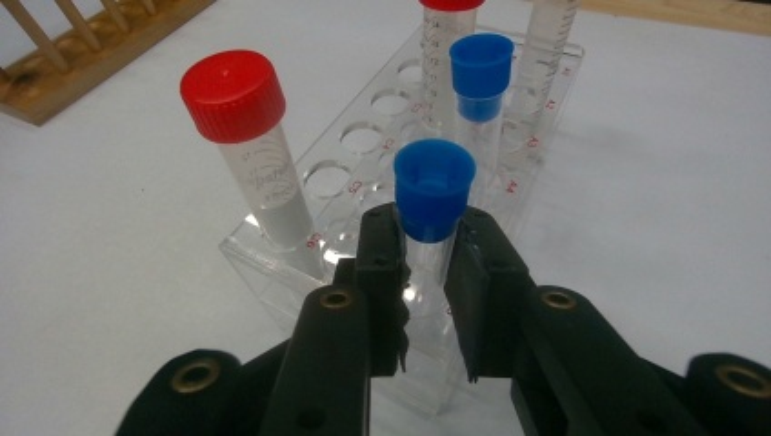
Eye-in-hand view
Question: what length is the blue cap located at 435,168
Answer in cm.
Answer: 1.9 cm.

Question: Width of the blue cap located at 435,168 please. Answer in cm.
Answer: 1.2 cm.

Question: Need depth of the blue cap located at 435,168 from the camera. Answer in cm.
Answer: 7.1 cm.

